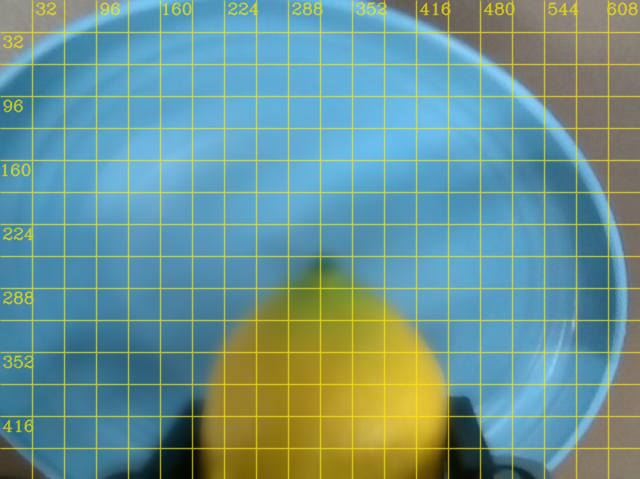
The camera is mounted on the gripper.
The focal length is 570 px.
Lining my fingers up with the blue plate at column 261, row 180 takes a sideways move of 19mm left.
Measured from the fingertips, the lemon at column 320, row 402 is 56mm away.
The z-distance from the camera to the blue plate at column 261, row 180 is 160mm.
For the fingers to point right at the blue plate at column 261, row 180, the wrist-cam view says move up.
